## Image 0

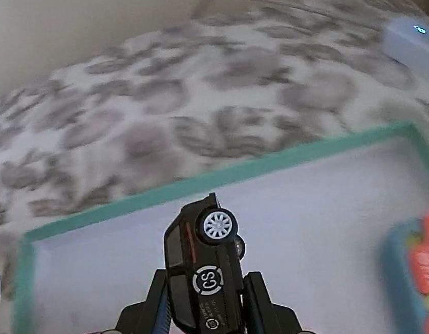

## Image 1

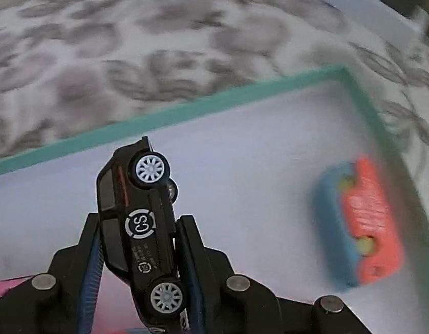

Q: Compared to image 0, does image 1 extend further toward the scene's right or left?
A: right
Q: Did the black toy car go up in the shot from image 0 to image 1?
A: yes
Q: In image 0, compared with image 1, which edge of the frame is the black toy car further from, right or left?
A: left
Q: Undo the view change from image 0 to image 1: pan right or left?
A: left
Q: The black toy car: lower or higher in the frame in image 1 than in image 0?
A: higher
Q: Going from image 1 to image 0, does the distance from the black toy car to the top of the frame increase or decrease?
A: increase
